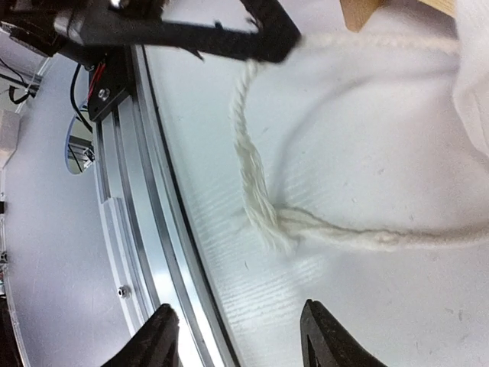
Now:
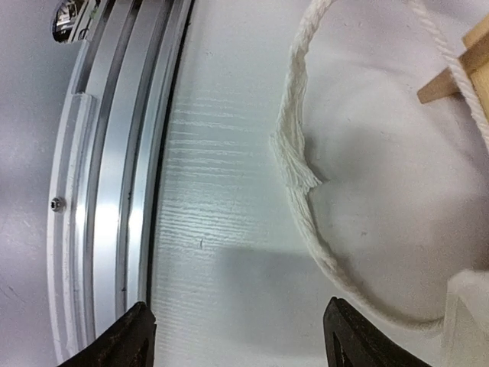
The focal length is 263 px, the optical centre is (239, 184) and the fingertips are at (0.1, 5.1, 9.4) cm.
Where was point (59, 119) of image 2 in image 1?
[102, 227]
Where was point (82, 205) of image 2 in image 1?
[141, 282]
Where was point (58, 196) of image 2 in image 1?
[122, 285]
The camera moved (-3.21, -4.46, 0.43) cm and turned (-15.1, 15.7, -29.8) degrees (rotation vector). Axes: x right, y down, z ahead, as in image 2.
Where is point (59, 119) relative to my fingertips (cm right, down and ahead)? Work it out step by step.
In image 1: (102, 227)
Lens distortion: too large to triangulate
Estimated depth ≈ 17.4 cm
Right of the camera ≈ -14.5 cm
Down from the camera ≈ -5.2 cm
Offset = (right, down, depth) − fingertips = (-14.5, -5.2, 17.4) − (0.1, 5.1, 9.4) = (-14.6, -10.3, 8.0) cm
Would closing now pinch that exact spot? no
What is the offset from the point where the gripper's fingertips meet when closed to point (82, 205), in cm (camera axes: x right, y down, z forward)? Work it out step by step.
In image 1: (141, 282)
Lens distortion: large, but it has little effect on this depth
With the camera's turn undone = (141, 282) rotated by (15.1, -15.7, 29.8) degrees = (31, 133)
Shift in y = 133 − 205 = -72 px
Pixels from centre = 133 − 184 = -51 px
Depth = (focal length × move down − pixels from centre × move ahead) / shift = (263 × (-4.46) − (-51) × 0.43) / (-72) = (-1172.98 − (-21.93)) / (-72) = -1151.05 / (-72) = 16.0 cm
Right of the camera ≈ -10.9 cm
Down from the camera ≈ 1.5 cm
Offset = (right, down, depth) − fingertips = (-10.9, 1.5, 16.0) − (0.1, 5.1, 9.4) = (-11.0, -3.6, 6.6) cm
Would closing now pinch that exact spot? no
